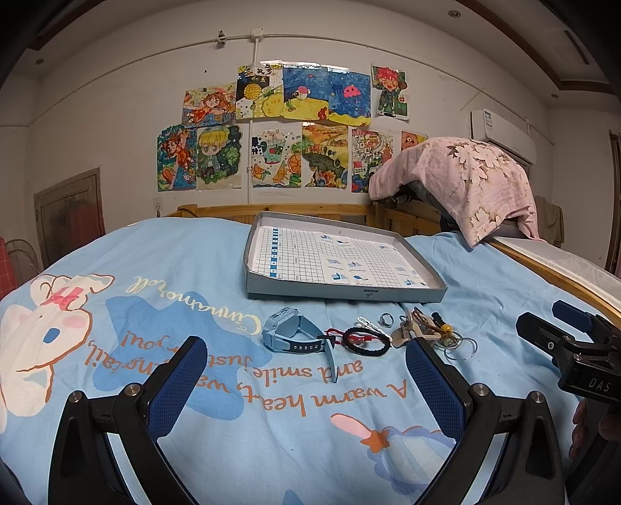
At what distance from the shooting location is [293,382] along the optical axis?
220 millimetres

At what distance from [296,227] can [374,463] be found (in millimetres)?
482

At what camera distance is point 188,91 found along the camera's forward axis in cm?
92.4

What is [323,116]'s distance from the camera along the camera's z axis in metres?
1.097

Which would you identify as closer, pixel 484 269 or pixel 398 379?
pixel 398 379

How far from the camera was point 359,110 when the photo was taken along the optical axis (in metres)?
1.103

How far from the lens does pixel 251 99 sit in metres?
1.008

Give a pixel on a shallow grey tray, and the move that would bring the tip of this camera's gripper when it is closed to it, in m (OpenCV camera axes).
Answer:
(346, 291), offset (0.057, -0.003, 0.216)

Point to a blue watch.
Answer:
[295,336]

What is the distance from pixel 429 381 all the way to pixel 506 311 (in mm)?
321

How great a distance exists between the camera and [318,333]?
0.278 m

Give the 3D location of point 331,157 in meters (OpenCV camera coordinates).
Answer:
(0.131, -0.608, 1.190)

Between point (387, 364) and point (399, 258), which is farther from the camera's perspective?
point (399, 258)

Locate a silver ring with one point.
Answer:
[386,319]

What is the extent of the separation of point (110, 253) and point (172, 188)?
98.8 cm

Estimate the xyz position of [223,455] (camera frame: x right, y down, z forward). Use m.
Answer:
(-0.058, 0.129, 0.121)

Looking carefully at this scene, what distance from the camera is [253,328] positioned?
0.288 m

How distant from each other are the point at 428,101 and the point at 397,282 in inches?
56.60

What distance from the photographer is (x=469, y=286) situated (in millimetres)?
367

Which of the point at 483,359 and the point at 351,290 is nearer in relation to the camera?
the point at 483,359
